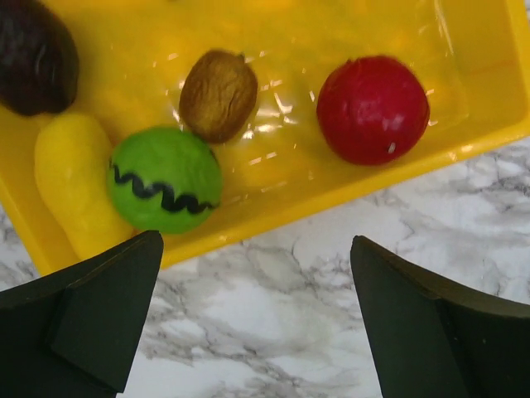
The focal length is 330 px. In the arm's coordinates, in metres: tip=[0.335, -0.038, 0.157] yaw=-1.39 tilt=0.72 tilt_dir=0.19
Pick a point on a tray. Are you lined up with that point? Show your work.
Tray: at (273, 203)
Spot straight below the gripper: (259, 211)
Gap right in the picture ≈ 0.011 m
Gap up in the picture ≈ 0.003 m
Picture right, in the arm's axes = (cos(yaw), sin(yaw)) = (cos(-1.39), sin(-1.39)) = (0.180, -0.984)
Picture up, in the arm's axes = (-sin(yaw), cos(yaw)) = (0.984, 0.180)
Move = gap right × picture right + gap up × picture up = 0.011 × (0.180, -0.984) + 0.003 × (0.984, 0.180) = (0.005, -0.010) m
New position = tip + move = (0.335, -0.038) + (0.005, -0.010) = (0.340, -0.048) m
Length of the move = √(0.005² + (-0.010)²) = 0.011 m
Lined up (within 0.02 m)? 0.011 < 0.02, so yes
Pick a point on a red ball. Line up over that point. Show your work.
Red ball: at (373, 108)
Spot straight below the gripper: (259, 211)
Gap right in the picture ≈ 0.071 m
Gap up in the picture ≈ 0.068 m
Picture right, in the arm's axes = (cos(yaw), sin(yaw)) = (cos(-1.39), sin(-1.39)) = (0.180, -0.984)
Picture up, in the arm's axes = (-sin(yaw), cos(yaw)) = (0.984, 0.180)
Move = gap right × picture right + gap up × picture up = 0.071 × (0.180, -0.984) + 0.068 × (0.984, 0.180) = (0.080, -0.058) m
New position = tip + move = (0.335, -0.038) + (0.080, -0.058) = (0.415, -0.096) m
Length of the move = √(0.080² + (-0.058)²) = 0.099 m
Lined up before the move (within 0.02 m)? 0.099 ≥ 0.02, so no
